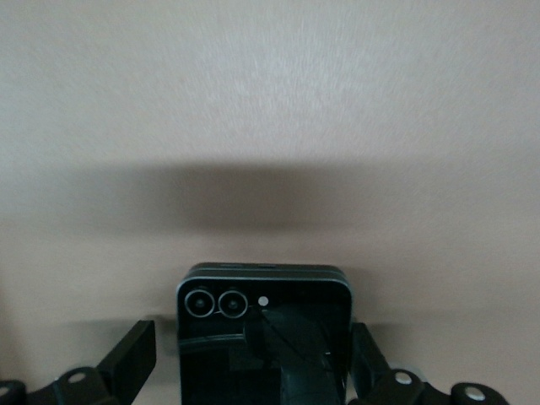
Your fingertips get to the slim black phone if you move the hand one centimetre to the right, one centimetre up and three centimetres back.
